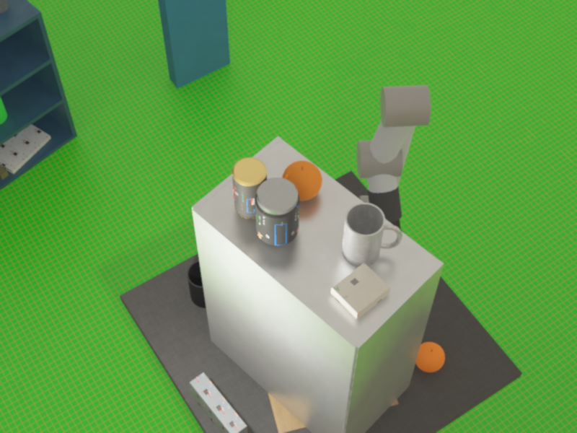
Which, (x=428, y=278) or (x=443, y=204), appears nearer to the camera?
(x=428, y=278)

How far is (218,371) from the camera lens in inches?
92.52

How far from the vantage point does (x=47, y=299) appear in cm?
341.4

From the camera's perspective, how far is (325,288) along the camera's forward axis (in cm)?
179.6

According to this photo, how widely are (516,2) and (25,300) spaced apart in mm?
2468

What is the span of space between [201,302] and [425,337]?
1.883 ft

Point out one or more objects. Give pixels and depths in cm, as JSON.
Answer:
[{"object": "can", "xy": [247, 185], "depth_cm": 177.9}, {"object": "box", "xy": [360, 291], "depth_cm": 176.3}]

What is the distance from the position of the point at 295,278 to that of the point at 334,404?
1.177 ft

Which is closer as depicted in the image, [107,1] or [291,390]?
[291,390]

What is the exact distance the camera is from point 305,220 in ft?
6.162

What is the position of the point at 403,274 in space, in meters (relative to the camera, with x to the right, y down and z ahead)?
(0.219, 0.111, 1.813)

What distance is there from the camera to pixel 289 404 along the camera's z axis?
2.250 metres

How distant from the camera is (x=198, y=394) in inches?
87.62

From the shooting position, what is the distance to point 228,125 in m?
3.850

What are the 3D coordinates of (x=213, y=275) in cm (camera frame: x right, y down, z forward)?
(-16.1, 12.7, 205.1)

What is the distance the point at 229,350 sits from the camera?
2.328m

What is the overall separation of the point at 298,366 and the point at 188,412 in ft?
4.113
